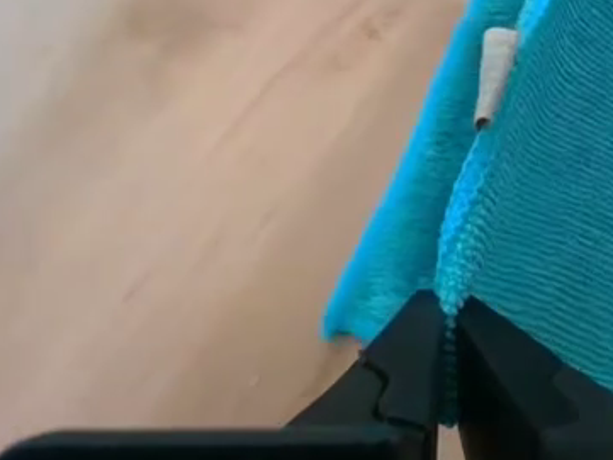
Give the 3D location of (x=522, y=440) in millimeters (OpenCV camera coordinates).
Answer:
(24, 24, 59)

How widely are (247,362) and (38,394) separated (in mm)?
52

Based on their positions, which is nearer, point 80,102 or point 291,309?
point 291,309

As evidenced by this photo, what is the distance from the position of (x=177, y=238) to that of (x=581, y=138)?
111 millimetres

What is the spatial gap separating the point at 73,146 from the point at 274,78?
0.059 m

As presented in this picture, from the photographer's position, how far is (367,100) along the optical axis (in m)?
0.160

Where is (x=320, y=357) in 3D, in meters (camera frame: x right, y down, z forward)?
(0.004, 0.032, 0.142)

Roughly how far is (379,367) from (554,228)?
79 mm

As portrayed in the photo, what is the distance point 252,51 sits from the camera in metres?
0.169

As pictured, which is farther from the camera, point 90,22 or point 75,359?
point 90,22

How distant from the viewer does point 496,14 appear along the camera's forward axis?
0.160m

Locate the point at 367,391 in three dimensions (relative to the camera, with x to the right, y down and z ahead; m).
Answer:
(0.007, 0.019, 0.066)

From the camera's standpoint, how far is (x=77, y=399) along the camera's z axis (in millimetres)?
146

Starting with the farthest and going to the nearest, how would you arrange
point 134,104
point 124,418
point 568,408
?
point 134,104 → point 124,418 → point 568,408

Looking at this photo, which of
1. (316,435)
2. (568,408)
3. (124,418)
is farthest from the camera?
(124,418)

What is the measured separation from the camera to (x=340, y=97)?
0.529ft

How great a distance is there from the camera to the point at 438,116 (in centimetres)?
15.3

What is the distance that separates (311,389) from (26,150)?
0.105 meters

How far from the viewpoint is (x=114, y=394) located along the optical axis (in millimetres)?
145

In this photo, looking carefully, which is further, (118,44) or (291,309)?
(118,44)

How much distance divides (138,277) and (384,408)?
0.346 feet

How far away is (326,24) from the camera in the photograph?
169 mm

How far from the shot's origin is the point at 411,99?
159 millimetres
